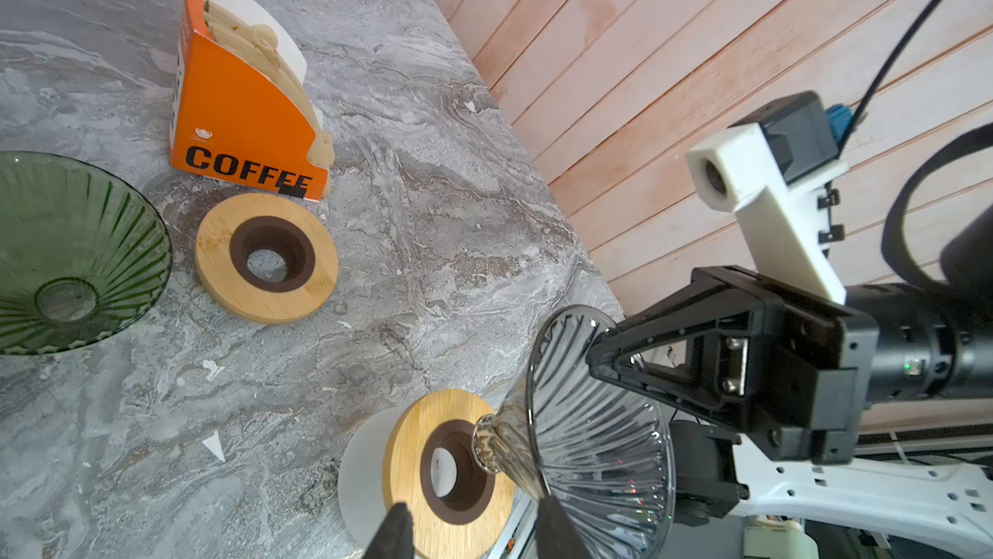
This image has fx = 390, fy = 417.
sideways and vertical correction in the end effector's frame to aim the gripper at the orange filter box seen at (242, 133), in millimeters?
left by 165 mm / up by 59 mm
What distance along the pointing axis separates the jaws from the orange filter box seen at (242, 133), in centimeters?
about 24.6 cm
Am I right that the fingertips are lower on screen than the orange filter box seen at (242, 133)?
yes
